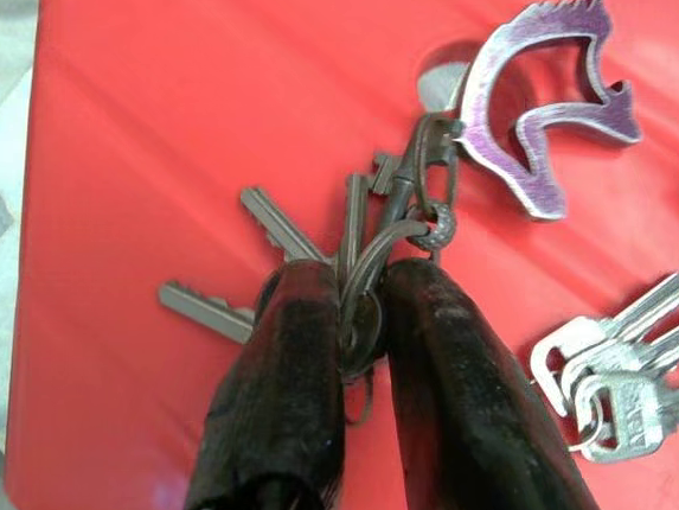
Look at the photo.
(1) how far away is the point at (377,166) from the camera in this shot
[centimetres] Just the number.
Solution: 11.8
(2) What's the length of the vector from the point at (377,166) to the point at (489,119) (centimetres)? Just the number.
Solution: 3.1
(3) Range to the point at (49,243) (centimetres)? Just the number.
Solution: 12.7
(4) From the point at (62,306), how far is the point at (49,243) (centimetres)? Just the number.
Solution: 1.8
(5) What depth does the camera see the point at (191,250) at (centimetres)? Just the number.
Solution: 12.3
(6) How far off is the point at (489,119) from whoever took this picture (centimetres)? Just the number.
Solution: 11.9
